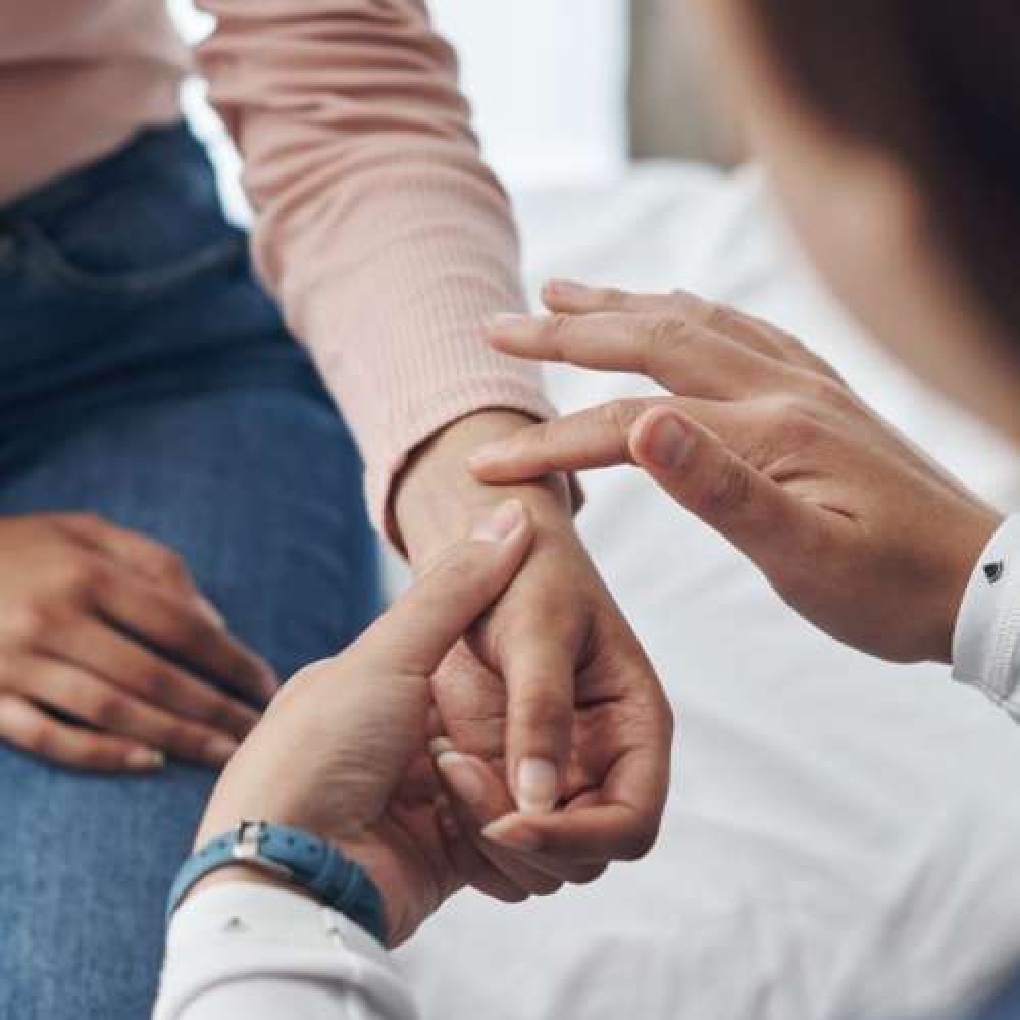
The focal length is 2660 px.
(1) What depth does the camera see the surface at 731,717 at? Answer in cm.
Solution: 108.1 centimeters.
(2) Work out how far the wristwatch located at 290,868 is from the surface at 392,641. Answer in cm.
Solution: 8.6 centimeters.
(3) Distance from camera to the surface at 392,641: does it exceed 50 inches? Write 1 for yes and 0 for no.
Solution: 0
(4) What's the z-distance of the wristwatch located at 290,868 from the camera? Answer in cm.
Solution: 83.2 centimeters.
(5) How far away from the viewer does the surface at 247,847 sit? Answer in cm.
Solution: 83.0 centimeters.
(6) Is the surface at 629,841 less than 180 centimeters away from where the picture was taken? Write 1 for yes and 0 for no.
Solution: 1
